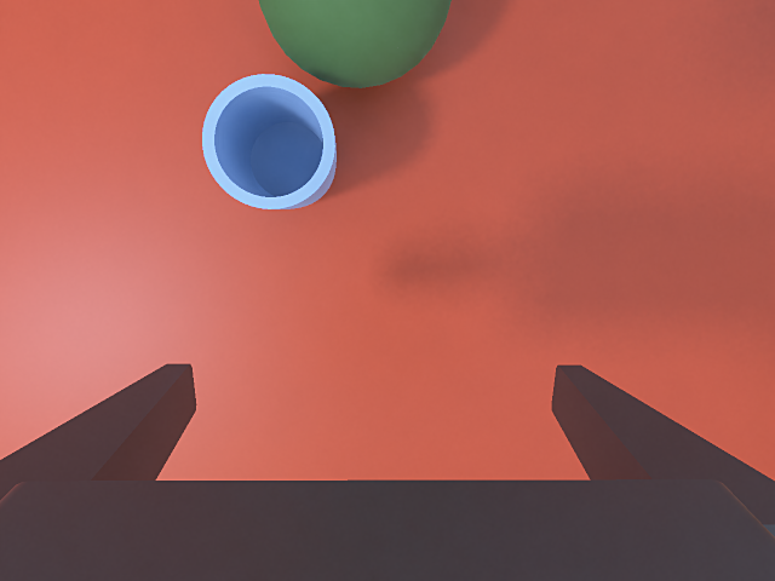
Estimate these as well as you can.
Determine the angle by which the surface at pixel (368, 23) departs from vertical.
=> roughly 51°
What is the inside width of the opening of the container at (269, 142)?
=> roughly 33 millimetres
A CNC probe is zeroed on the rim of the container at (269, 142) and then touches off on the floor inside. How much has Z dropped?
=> roughly 50 millimetres
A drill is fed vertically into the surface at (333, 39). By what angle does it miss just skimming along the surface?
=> roughly 40°
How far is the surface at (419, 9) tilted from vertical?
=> roughly 40°
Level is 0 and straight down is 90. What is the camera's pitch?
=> roughly 81°
